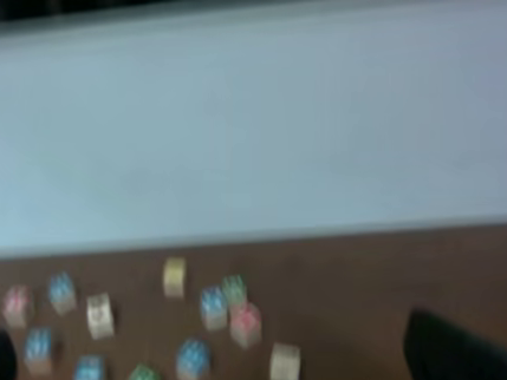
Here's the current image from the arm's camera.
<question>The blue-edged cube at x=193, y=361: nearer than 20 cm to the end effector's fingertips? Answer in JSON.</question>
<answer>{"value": false}</answer>
